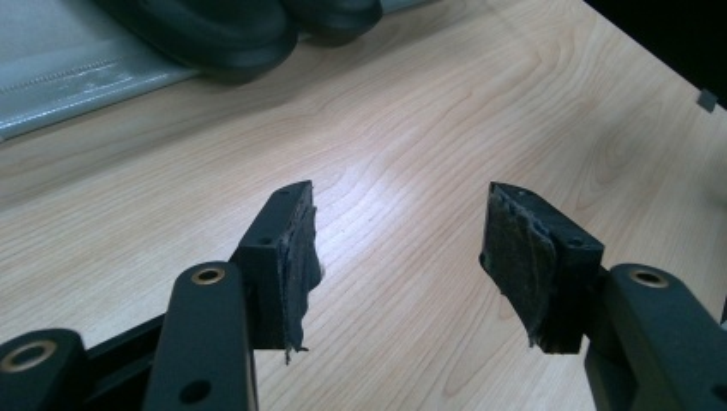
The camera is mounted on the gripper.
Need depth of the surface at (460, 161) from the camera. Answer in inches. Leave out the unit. 10.9
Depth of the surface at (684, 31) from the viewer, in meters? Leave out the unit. 0.509
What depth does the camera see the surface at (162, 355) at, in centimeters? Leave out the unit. 5.3
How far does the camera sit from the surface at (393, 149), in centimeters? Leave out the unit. 26.2
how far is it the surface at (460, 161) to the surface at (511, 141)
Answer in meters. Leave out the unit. 0.063
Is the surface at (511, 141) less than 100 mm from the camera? nope
